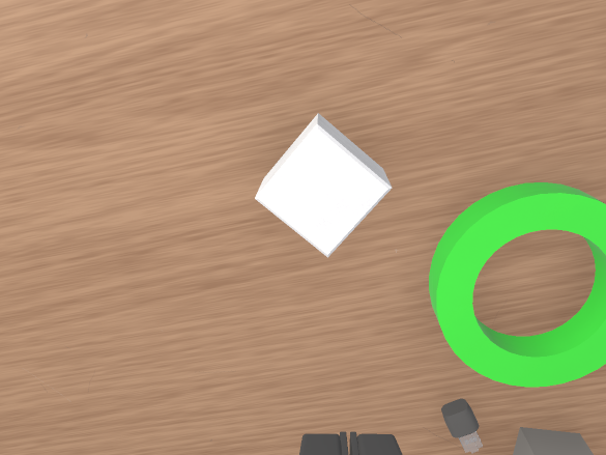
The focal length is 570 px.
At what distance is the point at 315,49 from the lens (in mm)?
302

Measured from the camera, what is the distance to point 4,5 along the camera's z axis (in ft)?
0.986

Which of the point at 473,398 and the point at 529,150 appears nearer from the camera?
the point at 529,150

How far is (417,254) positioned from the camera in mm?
334

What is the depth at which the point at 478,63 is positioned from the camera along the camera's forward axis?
0.987 feet

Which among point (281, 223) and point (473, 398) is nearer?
point (281, 223)

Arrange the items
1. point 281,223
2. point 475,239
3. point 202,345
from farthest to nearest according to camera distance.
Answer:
1. point 202,345
2. point 281,223
3. point 475,239

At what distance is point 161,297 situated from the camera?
0.349 meters

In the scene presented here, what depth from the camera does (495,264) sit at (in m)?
0.335

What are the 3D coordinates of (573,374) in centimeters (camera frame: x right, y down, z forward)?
(15.4, 8.4, 32.8)

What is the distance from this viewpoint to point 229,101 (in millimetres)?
311

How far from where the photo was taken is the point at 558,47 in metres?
0.297

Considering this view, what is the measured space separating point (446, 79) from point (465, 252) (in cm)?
9.2

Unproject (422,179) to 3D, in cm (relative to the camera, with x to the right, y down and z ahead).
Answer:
(6.7, -2.7, 32.1)

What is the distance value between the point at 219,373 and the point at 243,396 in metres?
0.023

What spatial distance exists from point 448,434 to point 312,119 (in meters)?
0.220

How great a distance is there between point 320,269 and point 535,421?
0.561ft
